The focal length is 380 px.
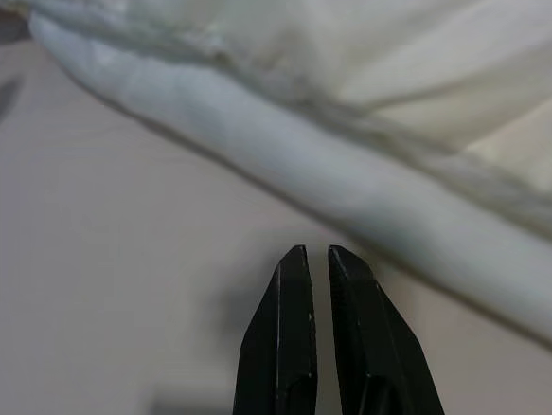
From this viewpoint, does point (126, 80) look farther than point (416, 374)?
Yes

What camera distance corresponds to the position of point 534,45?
7.9cm

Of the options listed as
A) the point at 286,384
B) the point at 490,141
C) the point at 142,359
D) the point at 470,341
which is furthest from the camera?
the point at 142,359

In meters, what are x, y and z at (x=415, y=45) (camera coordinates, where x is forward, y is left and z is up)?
(0.087, -0.032, 0.038)

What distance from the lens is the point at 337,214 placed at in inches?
4.71

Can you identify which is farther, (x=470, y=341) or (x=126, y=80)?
(x=126, y=80)

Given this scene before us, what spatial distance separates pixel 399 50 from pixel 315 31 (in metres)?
0.02

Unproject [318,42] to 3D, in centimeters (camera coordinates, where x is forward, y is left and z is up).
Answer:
(9.4, -1.1, 4.1)

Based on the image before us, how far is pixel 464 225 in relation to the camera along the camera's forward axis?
96mm

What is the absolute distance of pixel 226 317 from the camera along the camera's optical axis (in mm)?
132

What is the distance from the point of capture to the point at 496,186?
89 millimetres

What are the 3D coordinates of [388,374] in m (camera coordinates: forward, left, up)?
(0.065, -0.019, -0.029)

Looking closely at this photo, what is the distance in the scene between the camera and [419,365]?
69 millimetres

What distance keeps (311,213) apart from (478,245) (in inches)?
2.21

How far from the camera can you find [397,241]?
0.11 meters

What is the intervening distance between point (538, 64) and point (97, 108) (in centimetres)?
18.6

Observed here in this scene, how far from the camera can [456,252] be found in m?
0.10

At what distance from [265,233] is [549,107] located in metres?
0.09

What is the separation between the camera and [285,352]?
0.226 ft

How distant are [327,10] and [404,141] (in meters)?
0.04

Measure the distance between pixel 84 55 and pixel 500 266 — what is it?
17.0cm

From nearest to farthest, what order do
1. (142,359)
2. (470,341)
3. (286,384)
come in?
(286,384) → (470,341) → (142,359)
